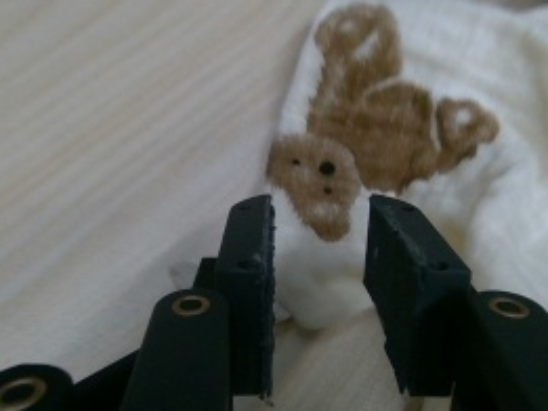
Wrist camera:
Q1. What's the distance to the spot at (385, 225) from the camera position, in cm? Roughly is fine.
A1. That's 9 cm.

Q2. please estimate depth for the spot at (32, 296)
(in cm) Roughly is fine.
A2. It's 12 cm away.

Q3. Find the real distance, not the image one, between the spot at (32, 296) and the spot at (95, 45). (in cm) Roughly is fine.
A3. The distance is about 9 cm.

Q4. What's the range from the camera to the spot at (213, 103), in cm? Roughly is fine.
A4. Somewhere near 15 cm.

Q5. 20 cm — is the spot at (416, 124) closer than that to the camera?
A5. yes

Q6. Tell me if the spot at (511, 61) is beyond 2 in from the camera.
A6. yes

